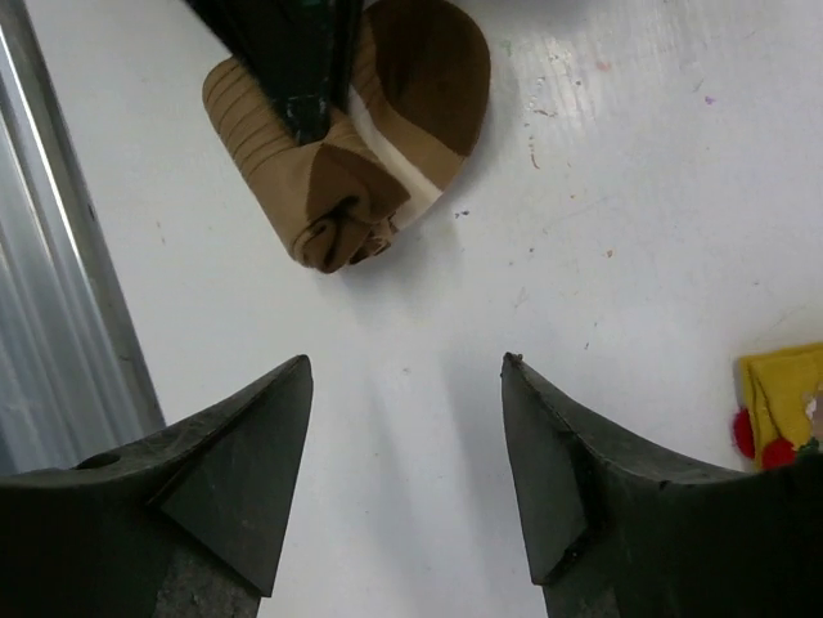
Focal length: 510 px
Does the yellow fabric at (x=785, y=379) lie on the left-hand or right-hand side of the gripper? right
How far ahead of the fingertips is the yellow fabric, measured along the gripper's pointing direction (centimetres)? Just the number. 1.9
